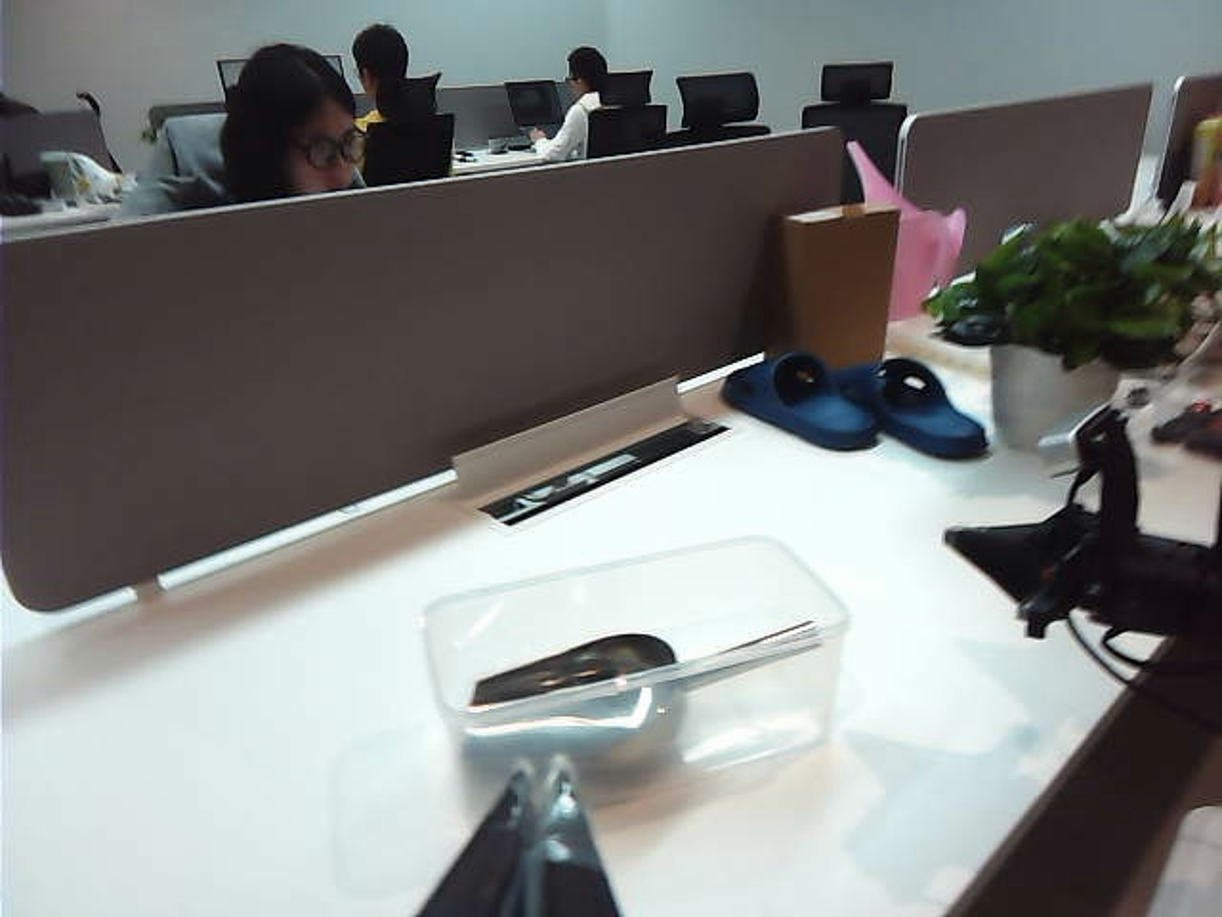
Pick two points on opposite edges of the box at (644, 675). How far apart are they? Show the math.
Physical size ≈ 17.0 cm
Endpoints: (622, 563), (667, 786)
Size in pixels = √((667 - 622)² + (786 - 563)²) = 227 px
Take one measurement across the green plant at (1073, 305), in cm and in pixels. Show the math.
Physical size ≈ 15.7 cm
Endpoints: (1072, 222), (1075, 365)
Size in pixels = √((1075 - 1072)² + (365 - 222)²) = 143 px
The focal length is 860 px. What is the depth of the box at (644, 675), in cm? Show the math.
Depth = focal length × physical size / size in pixels = 860 × 17.0 / 227 = 64.4 cm
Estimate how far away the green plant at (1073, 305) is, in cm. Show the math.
Depth = focal length × physical size / size in pixels = 860 × 15.7 / 143 = 94.4 cm
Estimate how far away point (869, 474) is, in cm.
100.2
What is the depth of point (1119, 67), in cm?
315.4
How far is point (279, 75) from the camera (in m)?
1.387
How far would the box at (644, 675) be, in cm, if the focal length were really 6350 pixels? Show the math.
Depth = focal length × physical size / size in pixels = 6350 × 17.0 / 227 = 475.6 cm
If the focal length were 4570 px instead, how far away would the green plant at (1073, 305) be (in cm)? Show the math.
Depth = focal length × physical size / size in pixels = 4570 × 15.7 / 143 = 501.7 cm
